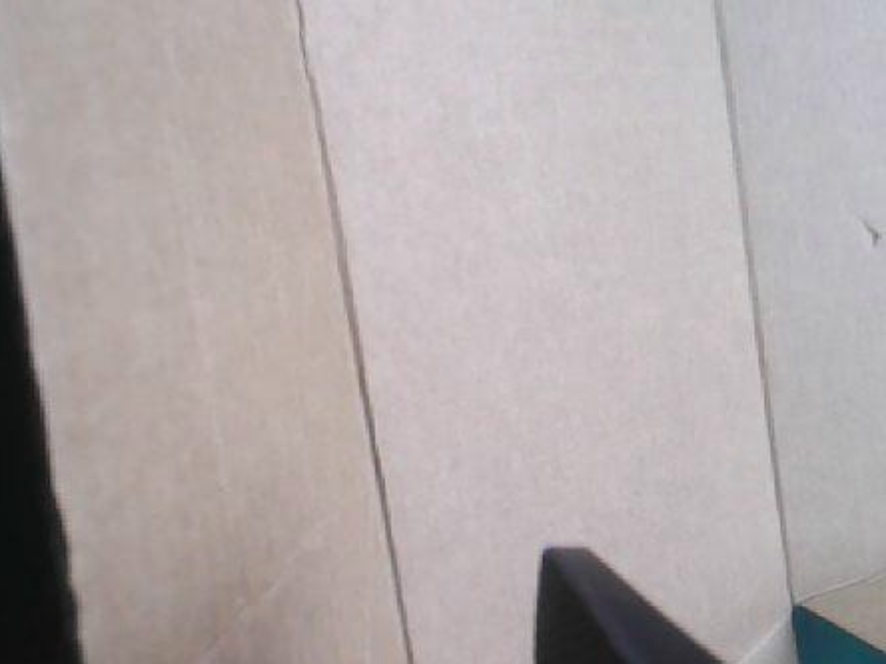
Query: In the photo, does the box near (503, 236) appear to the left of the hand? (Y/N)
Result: N
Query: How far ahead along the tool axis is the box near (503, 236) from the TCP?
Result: 11.7 cm
